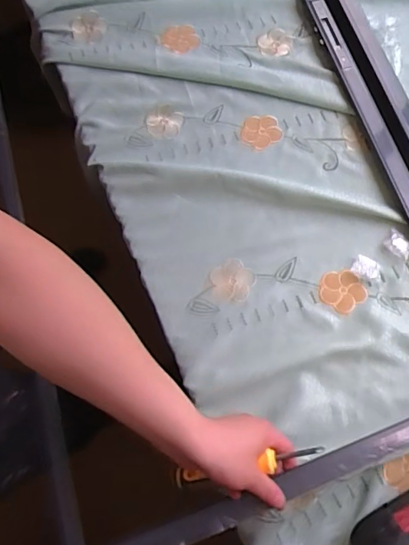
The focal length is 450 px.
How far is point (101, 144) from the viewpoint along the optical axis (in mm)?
692

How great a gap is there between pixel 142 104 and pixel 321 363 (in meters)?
0.469

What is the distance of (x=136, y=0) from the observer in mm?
723

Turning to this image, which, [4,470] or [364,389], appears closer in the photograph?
[364,389]

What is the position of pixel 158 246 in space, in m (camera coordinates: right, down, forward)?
(-0.064, -0.040, 0.659)

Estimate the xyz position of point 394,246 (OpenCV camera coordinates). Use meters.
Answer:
(0.267, -0.037, 0.615)

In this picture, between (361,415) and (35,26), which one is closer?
(361,415)

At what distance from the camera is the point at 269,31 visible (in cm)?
71.3

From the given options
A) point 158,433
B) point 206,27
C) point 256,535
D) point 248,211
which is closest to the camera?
point 158,433

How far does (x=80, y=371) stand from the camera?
16.25 inches

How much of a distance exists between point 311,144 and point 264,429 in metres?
0.409

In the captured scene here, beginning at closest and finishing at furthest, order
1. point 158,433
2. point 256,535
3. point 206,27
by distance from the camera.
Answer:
point 158,433 < point 256,535 < point 206,27

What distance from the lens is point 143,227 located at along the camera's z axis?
2.188 ft

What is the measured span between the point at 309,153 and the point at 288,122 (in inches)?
2.54

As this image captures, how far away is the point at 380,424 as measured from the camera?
58.1 centimetres

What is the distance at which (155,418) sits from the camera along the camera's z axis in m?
0.434

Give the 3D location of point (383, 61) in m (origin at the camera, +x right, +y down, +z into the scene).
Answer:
(0.285, -0.336, 0.670)

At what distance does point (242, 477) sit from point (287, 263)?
28.2cm

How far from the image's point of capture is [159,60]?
2.332 ft

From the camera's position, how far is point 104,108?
0.705 metres

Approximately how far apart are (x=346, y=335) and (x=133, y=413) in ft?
1.011

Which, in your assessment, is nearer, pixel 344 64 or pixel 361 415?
pixel 361 415

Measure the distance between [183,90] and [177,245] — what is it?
0.254 metres
